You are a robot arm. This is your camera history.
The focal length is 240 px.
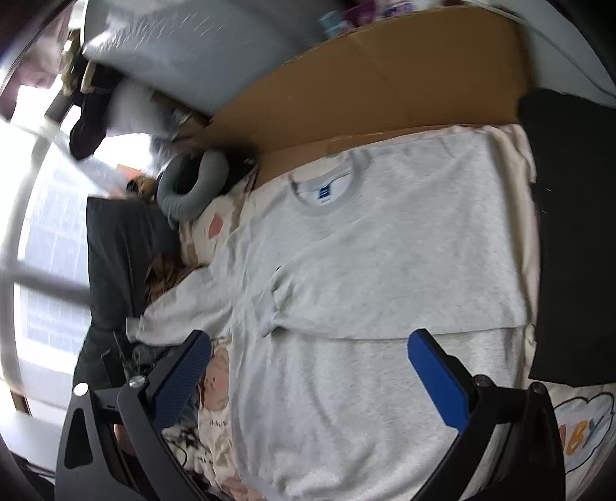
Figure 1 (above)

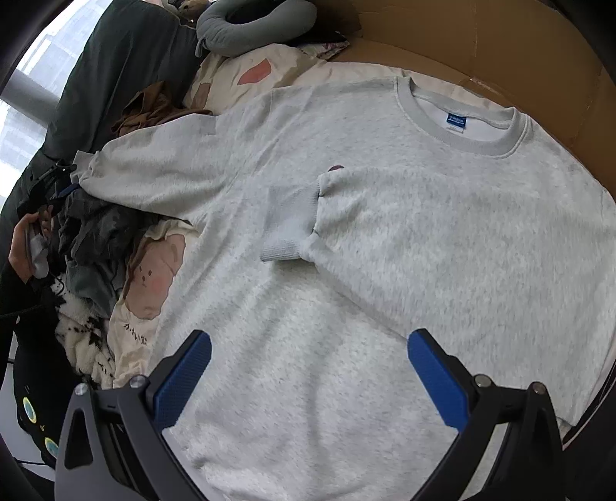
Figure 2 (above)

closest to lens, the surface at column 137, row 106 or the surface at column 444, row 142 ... the surface at column 444, row 142
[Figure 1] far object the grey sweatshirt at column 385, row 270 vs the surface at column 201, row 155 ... the surface at column 201, row 155
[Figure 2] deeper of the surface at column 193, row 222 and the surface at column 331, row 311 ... the surface at column 193, row 222
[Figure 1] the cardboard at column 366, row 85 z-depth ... 316 millimeters
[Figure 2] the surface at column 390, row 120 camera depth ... 257 millimeters
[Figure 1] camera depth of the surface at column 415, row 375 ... 254 millimeters
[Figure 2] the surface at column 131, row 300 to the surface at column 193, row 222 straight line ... 240 millimeters
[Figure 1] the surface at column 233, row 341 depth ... 505 millimeters
